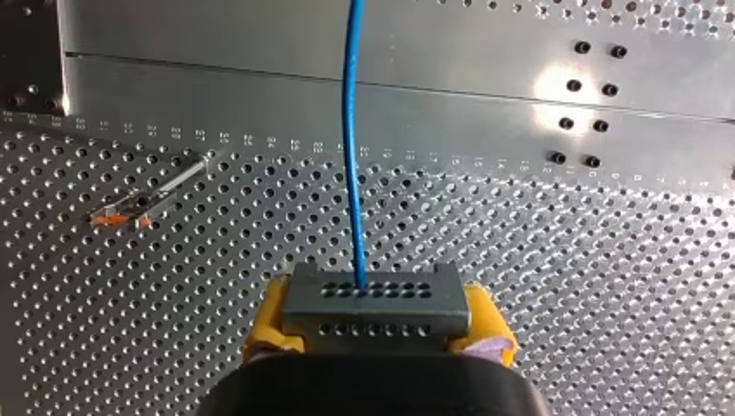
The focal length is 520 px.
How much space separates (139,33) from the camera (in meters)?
0.42

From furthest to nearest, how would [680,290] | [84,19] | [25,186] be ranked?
[680,290]
[25,186]
[84,19]

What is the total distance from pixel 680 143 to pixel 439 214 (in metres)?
0.21

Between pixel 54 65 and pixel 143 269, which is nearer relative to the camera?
pixel 54 65

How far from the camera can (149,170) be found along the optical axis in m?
0.45

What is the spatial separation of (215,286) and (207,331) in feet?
0.16

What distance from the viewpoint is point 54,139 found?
0.44 metres

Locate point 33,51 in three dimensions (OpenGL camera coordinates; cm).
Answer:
(-26.8, 13.7, -41.7)

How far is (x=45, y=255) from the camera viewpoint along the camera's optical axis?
0.48 m

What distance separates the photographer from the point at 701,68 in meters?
0.43

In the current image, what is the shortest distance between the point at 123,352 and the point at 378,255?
26.6cm

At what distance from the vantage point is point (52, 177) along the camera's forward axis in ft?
1.49

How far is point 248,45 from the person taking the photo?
0.42 meters

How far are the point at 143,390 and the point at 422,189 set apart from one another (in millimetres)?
340

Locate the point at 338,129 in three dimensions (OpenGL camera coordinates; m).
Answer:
(-0.026, 0.079, -0.442)

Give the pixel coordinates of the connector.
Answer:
[373, 299]

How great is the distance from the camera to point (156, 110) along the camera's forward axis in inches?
17.18

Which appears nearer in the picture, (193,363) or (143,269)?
(143,269)
